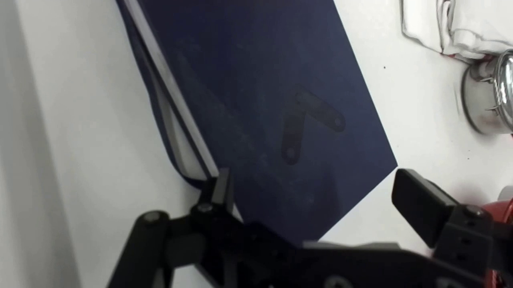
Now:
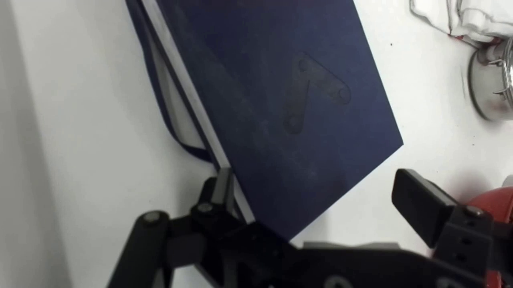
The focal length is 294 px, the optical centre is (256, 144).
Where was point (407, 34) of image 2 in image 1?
[399, 56]
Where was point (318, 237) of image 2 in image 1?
hidden
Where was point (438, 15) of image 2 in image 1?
[429, 35]
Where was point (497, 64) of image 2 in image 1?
[488, 81]
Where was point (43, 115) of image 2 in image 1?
[57, 159]
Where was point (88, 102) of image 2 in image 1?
[98, 144]
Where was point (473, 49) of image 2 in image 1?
[465, 66]
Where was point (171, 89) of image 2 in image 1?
[175, 126]
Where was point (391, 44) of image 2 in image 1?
[384, 67]
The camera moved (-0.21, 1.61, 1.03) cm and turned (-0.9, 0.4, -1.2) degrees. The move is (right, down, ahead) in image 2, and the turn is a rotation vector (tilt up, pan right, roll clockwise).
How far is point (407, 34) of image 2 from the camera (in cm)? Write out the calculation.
In image 1: (399, 56)
Lens distortion: small
Corrected for the turn = (399, 56) rotated by (0.9, -0.4, 1.2) degrees = (399, 54)
Parallax in y = 54 - 34 = 20 px
Pixels from centre = 54 - 144 = -90 px
Depth = (focal length · move down - pixels from centre · move ahead) / parallax = (294 · 1.61 - (-90) · 1.03) / 20 = (473.34 - (-92.7)) / 20 = 566.04 / 20 = 28.3 cm
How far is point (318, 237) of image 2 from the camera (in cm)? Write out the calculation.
In image 1: hidden, so can't triangulate
Depth by eye ≈ 20.9 cm
